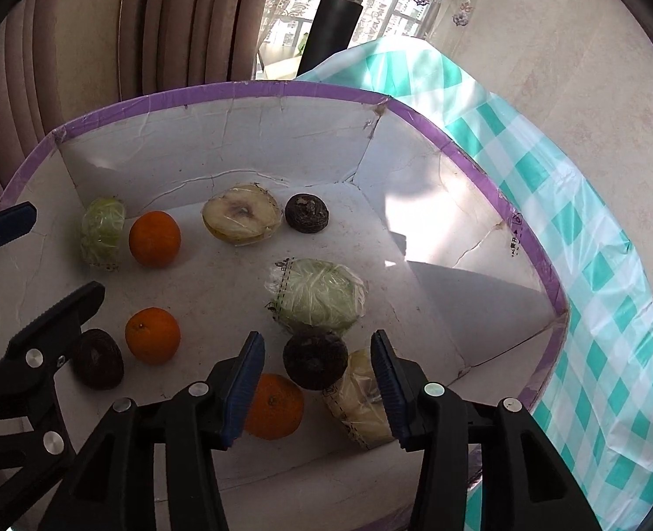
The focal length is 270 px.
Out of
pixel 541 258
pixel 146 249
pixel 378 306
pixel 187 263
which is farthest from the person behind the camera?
pixel 378 306

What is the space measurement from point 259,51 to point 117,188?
27.75 inches

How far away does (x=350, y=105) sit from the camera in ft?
0.71

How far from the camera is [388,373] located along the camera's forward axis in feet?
0.28

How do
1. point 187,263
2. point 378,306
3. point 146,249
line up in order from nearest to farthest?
point 146,249 → point 187,263 → point 378,306

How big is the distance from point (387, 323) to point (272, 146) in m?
0.19

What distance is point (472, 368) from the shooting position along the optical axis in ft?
0.65

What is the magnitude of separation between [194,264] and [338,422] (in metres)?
0.16

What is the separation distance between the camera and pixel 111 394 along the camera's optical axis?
0.13m

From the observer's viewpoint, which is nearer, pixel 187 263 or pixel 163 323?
pixel 163 323

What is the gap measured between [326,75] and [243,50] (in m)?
0.51

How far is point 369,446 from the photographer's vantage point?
12.9 centimetres

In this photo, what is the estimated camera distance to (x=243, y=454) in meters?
0.14

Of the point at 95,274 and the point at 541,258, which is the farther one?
the point at 95,274

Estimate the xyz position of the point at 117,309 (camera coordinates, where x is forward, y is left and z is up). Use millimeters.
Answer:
(161, 163, -34)

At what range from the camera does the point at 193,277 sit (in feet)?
0.64

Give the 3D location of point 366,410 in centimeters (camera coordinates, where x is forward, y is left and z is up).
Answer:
(14.1, -2.4, -8.4)

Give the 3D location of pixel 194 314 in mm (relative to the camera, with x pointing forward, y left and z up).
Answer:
(181, 98, -36)

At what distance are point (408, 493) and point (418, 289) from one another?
191mm

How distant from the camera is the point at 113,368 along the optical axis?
0.409 feet

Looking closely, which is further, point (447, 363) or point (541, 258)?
point (447, 363)

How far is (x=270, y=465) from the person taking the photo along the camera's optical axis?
0.445 feet

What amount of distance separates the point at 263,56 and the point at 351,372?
2.644 ft
